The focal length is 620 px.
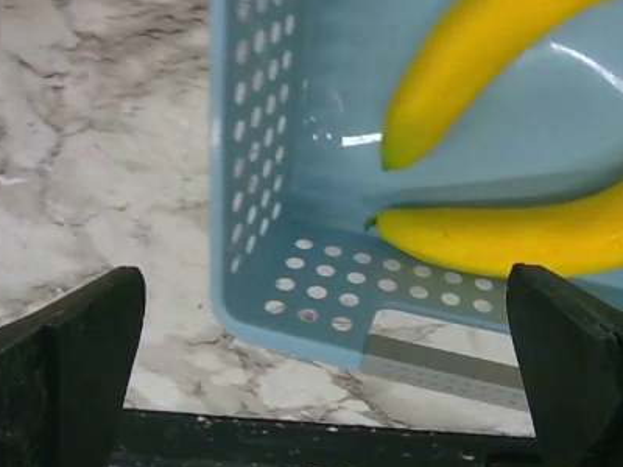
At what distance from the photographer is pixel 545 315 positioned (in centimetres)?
12.0

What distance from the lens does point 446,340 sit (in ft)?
1.114

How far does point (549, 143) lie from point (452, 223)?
0.055 metres

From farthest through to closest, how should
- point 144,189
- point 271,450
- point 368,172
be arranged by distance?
point 271,450 → point 144,189 → point 368,172

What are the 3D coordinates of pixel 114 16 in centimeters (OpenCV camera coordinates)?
(-9.3, -10.3, 29.2)

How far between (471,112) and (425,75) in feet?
0.144

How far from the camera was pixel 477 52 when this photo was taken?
0.221 metres

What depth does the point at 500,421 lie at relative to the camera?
1.182 feet

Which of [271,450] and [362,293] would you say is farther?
[271,450]

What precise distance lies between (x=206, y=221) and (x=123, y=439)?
0.212 metres

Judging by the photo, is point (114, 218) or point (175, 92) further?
point (114, 218)

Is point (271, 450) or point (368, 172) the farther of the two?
point (271, 450)

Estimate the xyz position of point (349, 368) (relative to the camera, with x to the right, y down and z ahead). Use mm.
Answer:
(16, 55, 254)

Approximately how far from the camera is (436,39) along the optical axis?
0.228 m

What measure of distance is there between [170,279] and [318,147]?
0.431 feet

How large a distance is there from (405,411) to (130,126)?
22.9cm

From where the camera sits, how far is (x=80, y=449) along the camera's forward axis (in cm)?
11.7

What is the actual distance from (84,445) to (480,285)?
205 mm

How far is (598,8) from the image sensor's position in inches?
9.14

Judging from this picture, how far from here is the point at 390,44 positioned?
0.261 meters

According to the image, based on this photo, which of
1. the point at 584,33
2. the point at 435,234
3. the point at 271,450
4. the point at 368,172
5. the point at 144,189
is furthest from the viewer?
the point at 271,450

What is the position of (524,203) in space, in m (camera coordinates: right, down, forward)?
(0.100, -0.014, 0.281)

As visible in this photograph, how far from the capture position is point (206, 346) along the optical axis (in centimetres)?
38.9
